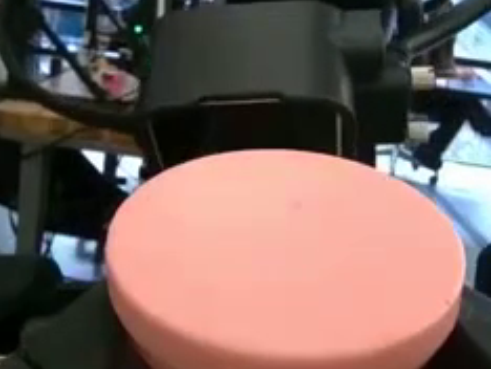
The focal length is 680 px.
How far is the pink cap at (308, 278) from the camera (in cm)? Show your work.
True span ≈ 4.0 cm
Edges: (108, 256), (458, 295)
Span in pixels = √((458 − 108)² + (295 − 256)²) = 352 px
Depth = focal length × true span / span in pixels = 680 × 4.0 / 352 = 7.7 cm
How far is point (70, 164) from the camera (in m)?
1.768
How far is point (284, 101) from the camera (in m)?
0.136
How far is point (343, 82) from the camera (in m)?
0.141
